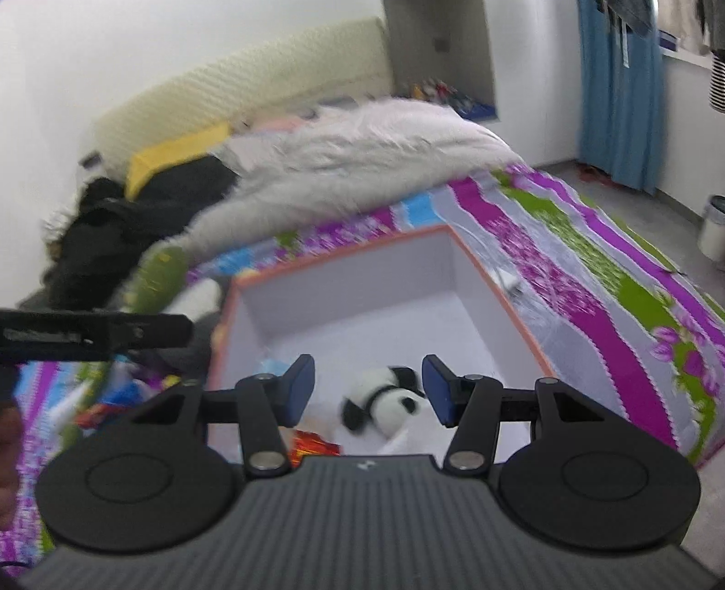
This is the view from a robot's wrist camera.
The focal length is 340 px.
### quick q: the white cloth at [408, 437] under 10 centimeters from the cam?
Nope.

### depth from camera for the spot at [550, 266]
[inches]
About 19.2 inches.

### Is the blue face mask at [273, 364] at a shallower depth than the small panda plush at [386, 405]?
Nope.

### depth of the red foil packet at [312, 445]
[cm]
30.7 centimeters, roughly.

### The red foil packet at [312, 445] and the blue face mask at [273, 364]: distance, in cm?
Around 17.2 centimeters.

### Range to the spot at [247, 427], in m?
It's roughly 0.070 meters from the lens.

